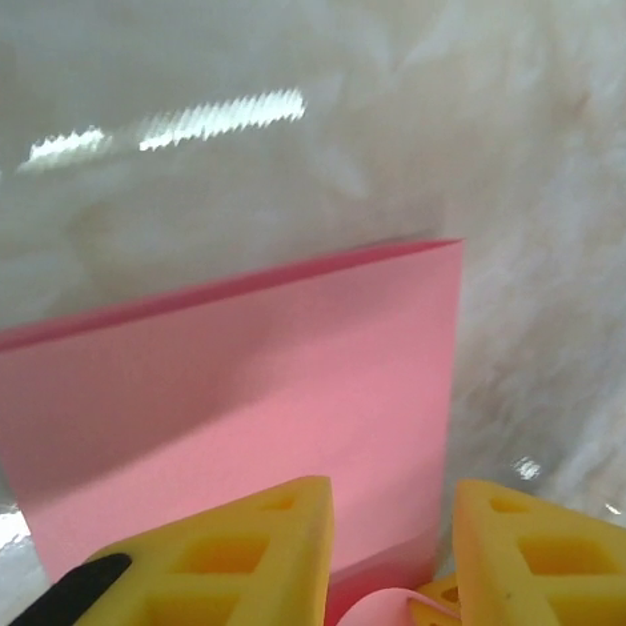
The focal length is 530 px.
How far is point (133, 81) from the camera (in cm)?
8.0
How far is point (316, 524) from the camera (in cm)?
7.7
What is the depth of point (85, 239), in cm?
8.2
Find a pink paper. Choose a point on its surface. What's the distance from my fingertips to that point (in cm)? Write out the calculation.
Where the fingertips would meet: at (394, 502), depth ≈ 9.4 cm
Pink paper: at (136, 416), depth ≈ 9.6 cm
Forward = object depth - fingertip depth = 9.6 - 9.4 = 0.2 cm
Right of the fingertips ≈ -4.7 cm
Down from the fingertips ≈ -1.5 cm
Straight-line distance = √(forward² + right² + down²) = √(0.2² + (-4.7)² + (-1.5)²) = 4.9 cm
